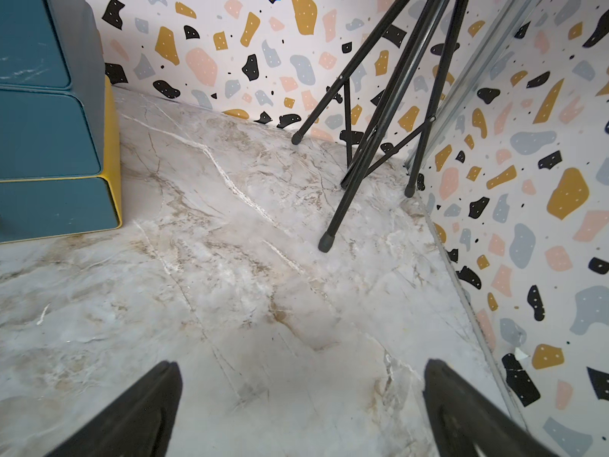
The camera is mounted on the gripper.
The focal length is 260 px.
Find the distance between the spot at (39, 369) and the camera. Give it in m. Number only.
0.205
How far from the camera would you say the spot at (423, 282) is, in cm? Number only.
38.2
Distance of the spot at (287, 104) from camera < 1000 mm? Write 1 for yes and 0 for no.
1
